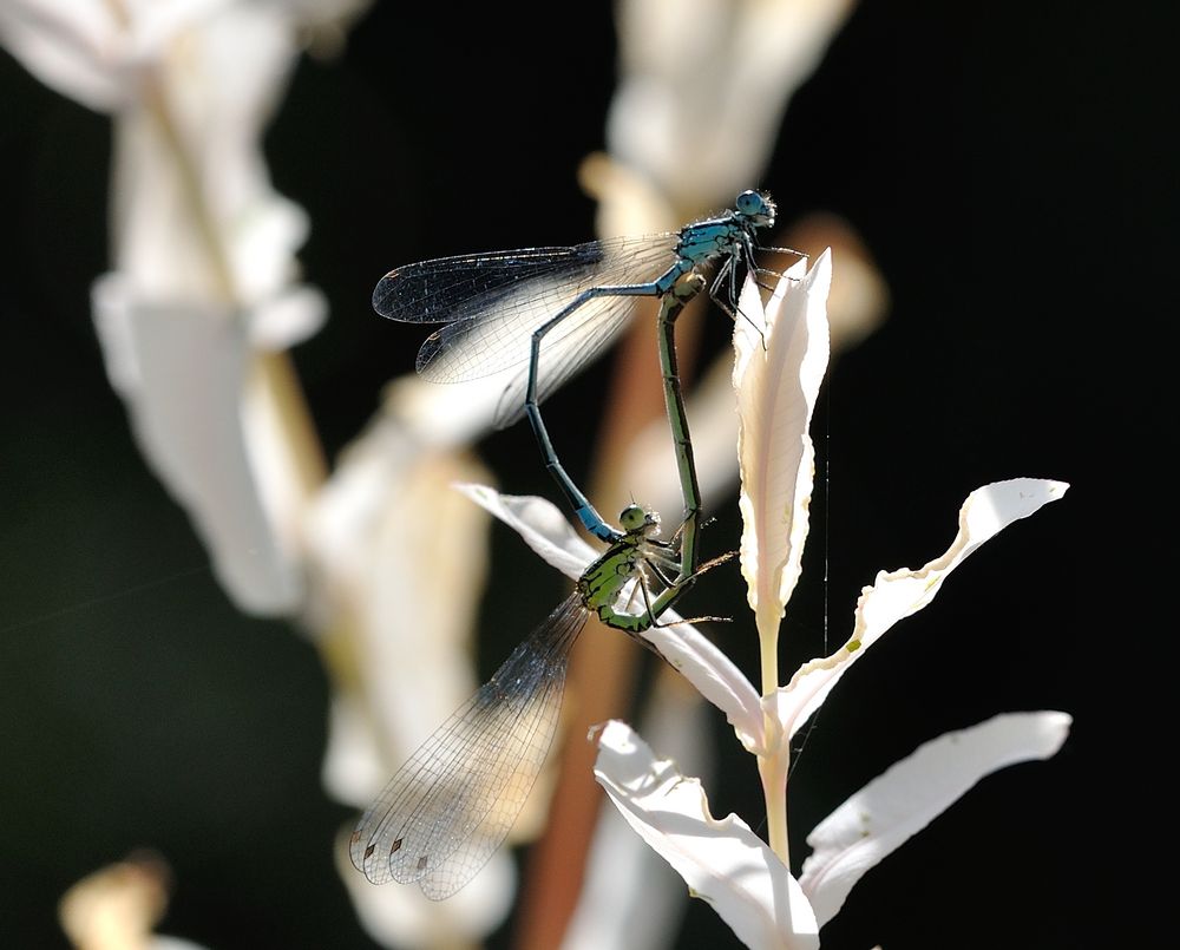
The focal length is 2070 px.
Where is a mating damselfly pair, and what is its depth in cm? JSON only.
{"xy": [616, 587], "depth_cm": 11.7}
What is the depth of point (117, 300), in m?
0.108
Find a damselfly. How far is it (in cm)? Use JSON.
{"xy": [561, 308], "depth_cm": 13.6}
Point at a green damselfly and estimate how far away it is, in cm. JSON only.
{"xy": [505, 727], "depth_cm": 12.8}
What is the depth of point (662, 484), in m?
0.121
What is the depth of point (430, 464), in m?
0.116
